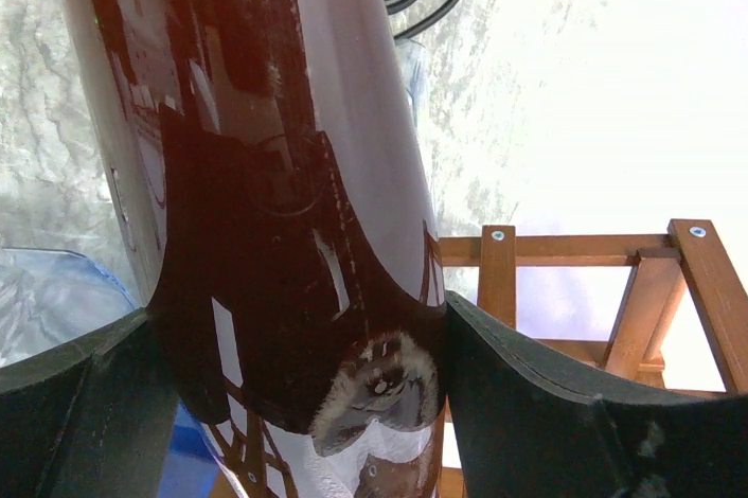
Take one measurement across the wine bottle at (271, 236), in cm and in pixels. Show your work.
Physical size ≈ 6.4 cm
Edges: (136, 269), (428, 199)
Size in pixels = √((428 - 136)² + (269 - 199)²) = 300 px
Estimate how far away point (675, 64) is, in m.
0.34
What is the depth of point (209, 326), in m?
0.09
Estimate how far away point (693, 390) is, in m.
0.31
